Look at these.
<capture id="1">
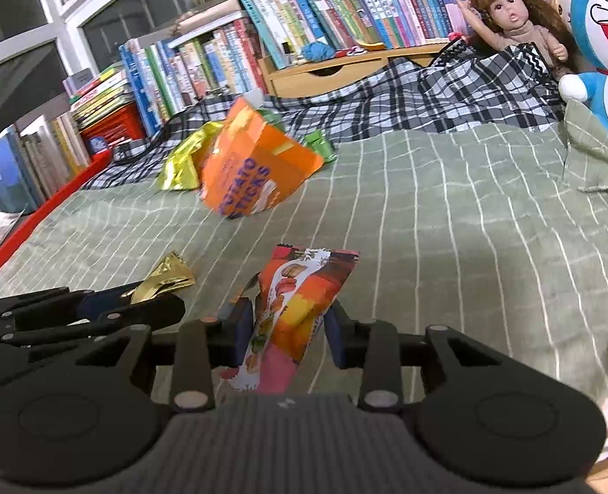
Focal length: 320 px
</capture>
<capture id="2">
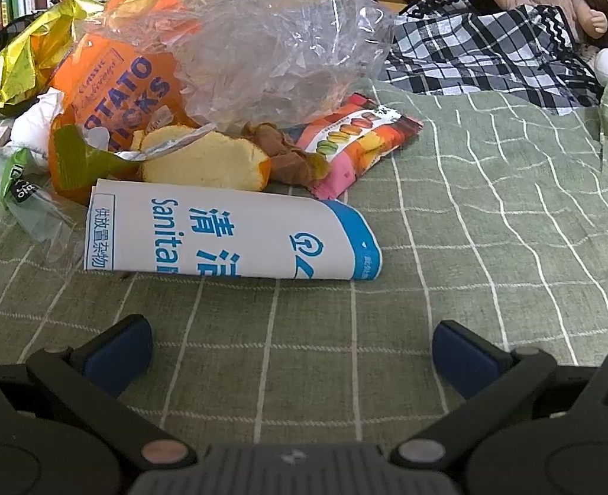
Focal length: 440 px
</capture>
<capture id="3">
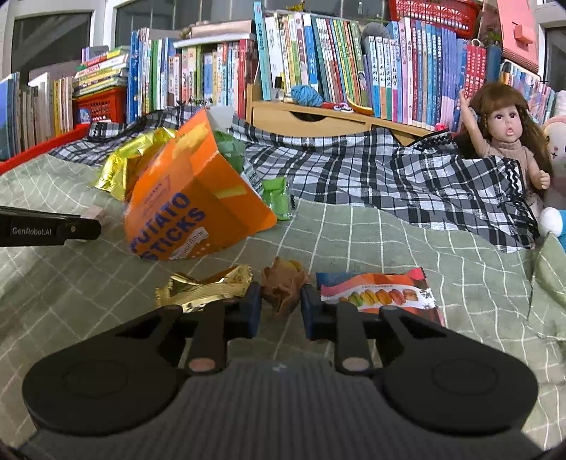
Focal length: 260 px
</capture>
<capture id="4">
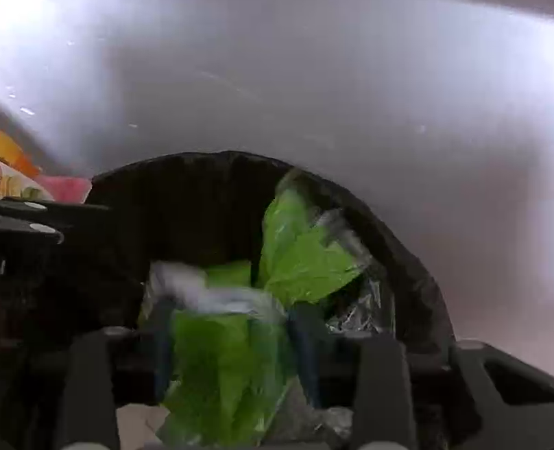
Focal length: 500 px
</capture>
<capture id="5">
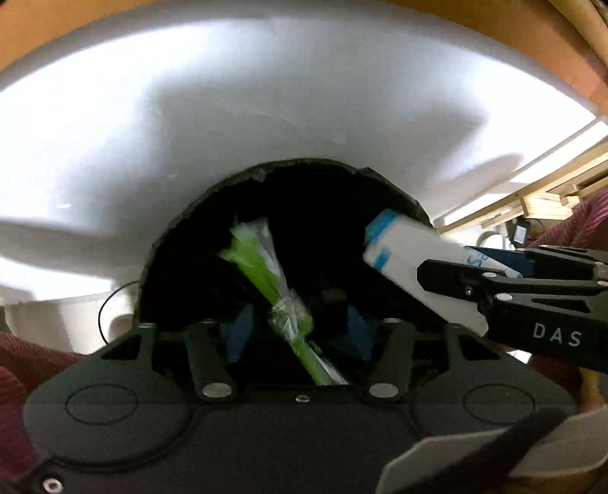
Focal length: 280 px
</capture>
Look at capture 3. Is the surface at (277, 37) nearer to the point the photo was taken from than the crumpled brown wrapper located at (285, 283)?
No.

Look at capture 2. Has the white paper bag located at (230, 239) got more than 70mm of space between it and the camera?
Yes.

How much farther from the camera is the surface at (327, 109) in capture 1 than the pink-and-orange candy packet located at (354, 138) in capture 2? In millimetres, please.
331mm.

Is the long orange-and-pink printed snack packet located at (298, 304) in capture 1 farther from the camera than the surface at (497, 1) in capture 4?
No.

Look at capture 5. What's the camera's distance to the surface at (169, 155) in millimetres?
182mm.

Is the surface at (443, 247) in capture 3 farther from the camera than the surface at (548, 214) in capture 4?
No.

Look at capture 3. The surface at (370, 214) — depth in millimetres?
277mm.

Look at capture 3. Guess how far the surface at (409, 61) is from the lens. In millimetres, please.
402mm.

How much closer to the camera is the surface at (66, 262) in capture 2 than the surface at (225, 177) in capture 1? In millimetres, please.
156mm.

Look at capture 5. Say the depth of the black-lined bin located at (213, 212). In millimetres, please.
226mm.

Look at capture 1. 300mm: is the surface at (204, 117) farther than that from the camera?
Yes.

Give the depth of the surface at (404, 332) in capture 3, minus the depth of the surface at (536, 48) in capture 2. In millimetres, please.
-364mm.

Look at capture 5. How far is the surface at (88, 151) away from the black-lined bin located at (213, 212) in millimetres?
114mm.

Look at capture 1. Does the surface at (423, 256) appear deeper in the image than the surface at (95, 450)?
Yes.

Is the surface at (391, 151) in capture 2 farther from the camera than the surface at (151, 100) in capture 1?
No.

